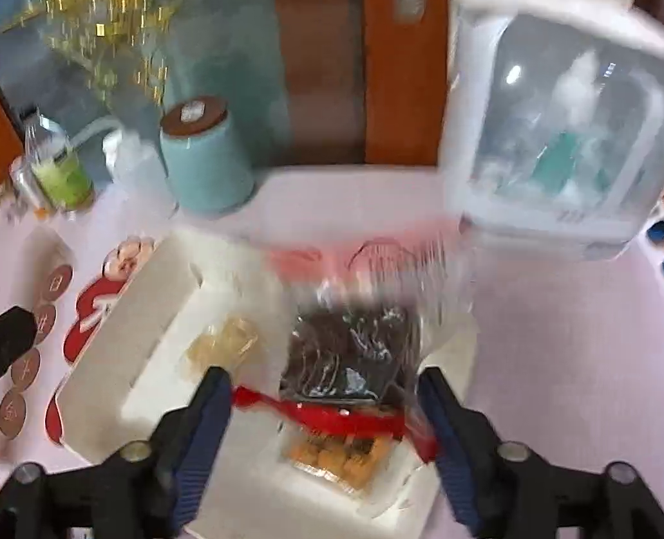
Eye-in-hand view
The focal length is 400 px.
### Estimate the true distance between the spot at pixel [627, 334] and the spot at pixel [604, 336]. Give it in millimetres. Digits only.
39

### From where the camera stands, is the spot at pixel [627, 334] or the spot at pixel [258, 206] closer?
spot at pixel [627, 334]

### What distance separates the spot at pixel [101, 8] from the camera? Give it in millimetres. Digits only.
368

### From where this photo was taken, how far away is the spot at pixel [332, 26]? Give it in millimetres. Digits only.
424

